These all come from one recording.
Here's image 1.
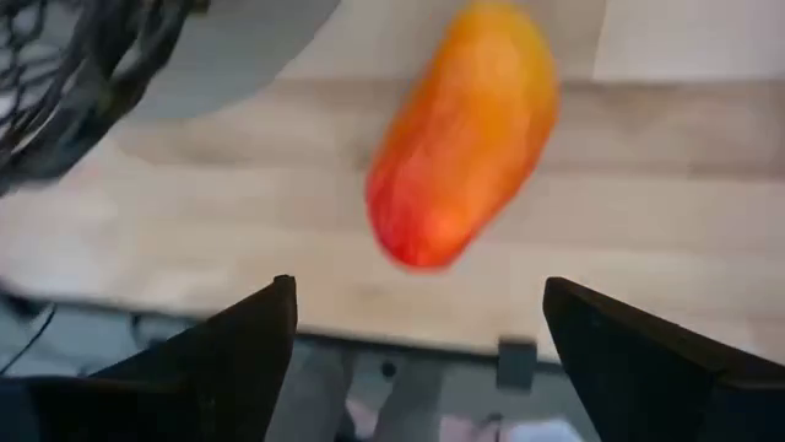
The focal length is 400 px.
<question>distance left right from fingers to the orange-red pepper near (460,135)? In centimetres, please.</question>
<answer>1.4 to the right</answer>
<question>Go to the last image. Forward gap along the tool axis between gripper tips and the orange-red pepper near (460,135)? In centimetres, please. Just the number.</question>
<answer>4.3</answer>
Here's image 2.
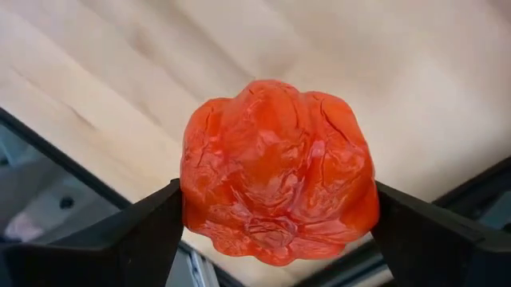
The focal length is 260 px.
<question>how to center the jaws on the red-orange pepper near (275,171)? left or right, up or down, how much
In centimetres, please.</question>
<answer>0.4 to the left, 2.2 up</answer>
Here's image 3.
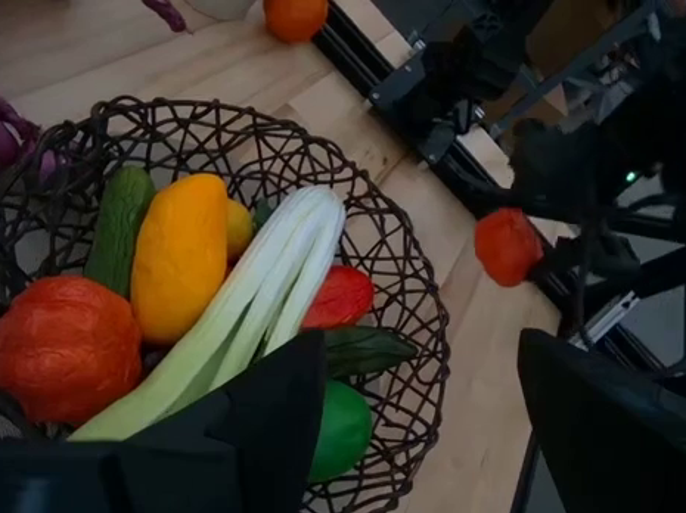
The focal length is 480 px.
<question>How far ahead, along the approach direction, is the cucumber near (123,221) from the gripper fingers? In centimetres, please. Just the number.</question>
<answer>21.3</answer>
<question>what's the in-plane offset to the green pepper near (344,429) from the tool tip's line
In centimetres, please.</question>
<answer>3.8 to the left, 15.8 down</answer>
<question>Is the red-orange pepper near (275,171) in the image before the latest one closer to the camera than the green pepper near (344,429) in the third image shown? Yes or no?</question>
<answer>Yes.</answer>
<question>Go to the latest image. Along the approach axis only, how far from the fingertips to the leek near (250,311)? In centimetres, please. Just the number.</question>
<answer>18.3</answer>
